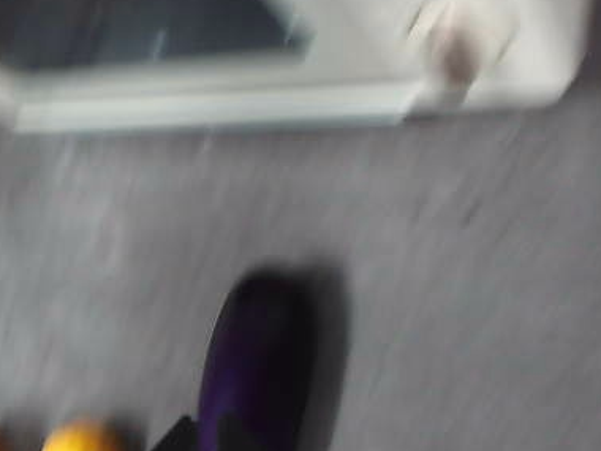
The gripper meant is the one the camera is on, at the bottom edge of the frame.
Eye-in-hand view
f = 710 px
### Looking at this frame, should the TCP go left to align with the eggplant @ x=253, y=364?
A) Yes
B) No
B

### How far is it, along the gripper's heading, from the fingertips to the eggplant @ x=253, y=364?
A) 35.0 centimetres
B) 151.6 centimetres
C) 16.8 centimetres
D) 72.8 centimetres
C

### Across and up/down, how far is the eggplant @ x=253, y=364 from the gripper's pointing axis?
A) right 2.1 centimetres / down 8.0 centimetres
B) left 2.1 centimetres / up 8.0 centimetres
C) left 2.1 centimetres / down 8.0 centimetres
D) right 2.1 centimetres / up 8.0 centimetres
A

